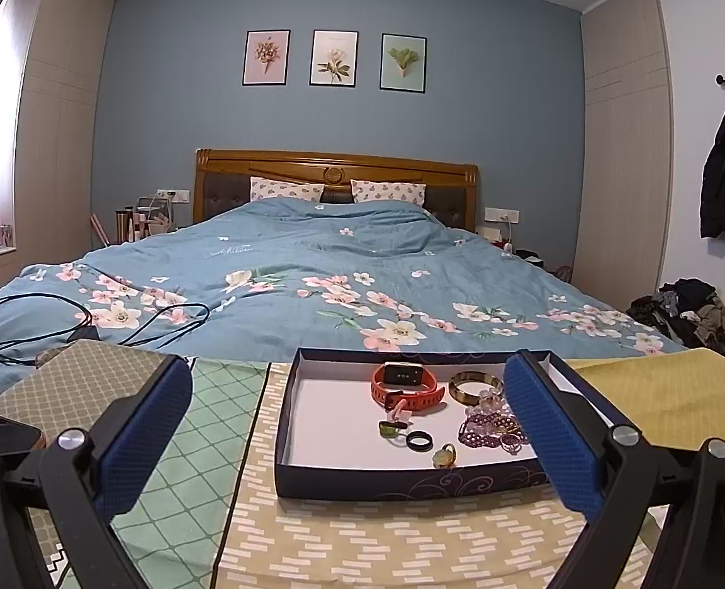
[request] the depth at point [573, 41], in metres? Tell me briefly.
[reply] About 2.11 meters from the camera.
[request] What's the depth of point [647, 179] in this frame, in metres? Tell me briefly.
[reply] 1.72 meters from the camera.
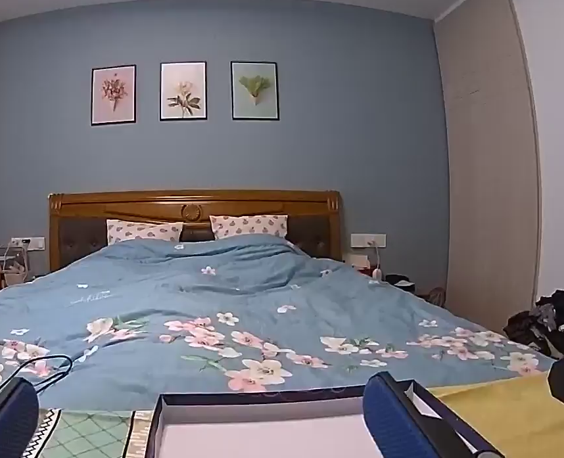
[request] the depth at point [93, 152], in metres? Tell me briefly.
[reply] About 2.33 meters from the camera.
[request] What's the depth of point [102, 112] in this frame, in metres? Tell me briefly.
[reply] 2.33 meters from the camera.
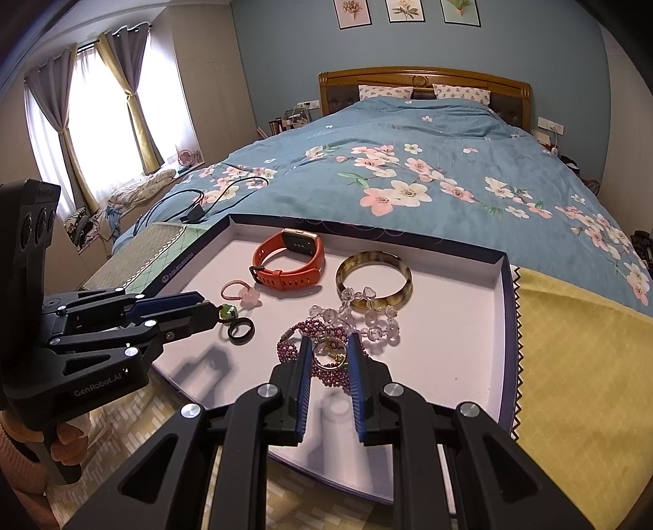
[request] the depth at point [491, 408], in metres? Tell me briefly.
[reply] About 0.11 meters from the camera.
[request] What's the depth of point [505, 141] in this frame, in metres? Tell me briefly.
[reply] 0.88 meters from the camera.
